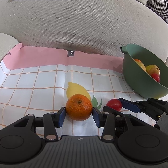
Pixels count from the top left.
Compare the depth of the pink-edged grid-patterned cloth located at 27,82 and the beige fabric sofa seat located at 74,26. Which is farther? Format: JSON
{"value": "beige fabric sofa seat"}
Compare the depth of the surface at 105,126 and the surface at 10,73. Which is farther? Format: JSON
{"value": "surface at 10,73"}
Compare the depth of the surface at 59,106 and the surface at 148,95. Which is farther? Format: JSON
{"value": "surface at 148,95"}
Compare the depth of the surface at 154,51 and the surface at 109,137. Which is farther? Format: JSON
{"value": "surface at 154,51"}
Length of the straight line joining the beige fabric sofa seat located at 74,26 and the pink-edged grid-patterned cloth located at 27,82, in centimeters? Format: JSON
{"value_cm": 23.1}
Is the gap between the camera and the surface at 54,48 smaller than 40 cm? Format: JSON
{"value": true}
